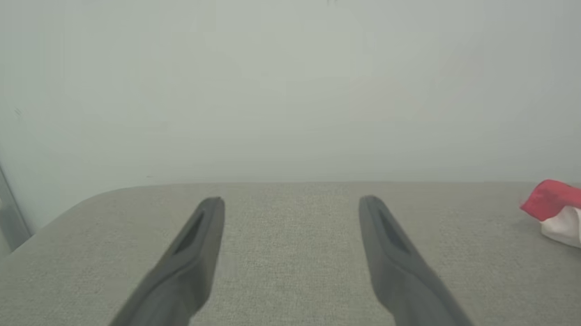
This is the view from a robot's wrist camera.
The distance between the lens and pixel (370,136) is 0.629 m.
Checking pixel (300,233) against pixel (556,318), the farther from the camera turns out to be pixel (300,233).
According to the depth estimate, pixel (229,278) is 0.308 m from the camera.
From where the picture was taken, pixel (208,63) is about 0.607 m away.
